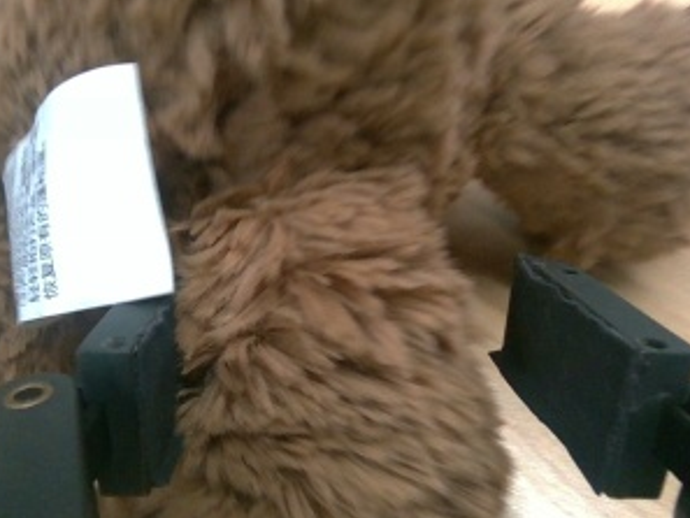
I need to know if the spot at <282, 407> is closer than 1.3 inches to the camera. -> No
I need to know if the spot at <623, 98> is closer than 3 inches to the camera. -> No
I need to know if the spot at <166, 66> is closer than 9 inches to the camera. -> Yes
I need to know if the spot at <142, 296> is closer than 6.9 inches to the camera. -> Yes
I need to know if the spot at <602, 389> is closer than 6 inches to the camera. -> Yes
